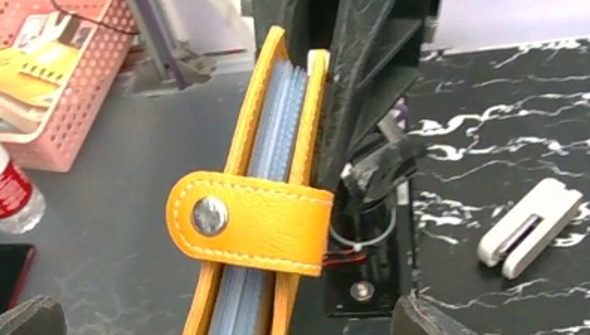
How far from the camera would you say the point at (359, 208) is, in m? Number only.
0.536
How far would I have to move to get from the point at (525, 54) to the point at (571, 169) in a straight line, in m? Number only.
0.178
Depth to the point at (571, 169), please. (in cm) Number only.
65.0
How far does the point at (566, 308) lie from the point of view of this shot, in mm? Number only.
552
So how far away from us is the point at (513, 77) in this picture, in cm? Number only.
75.1
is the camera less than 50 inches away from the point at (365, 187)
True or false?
true
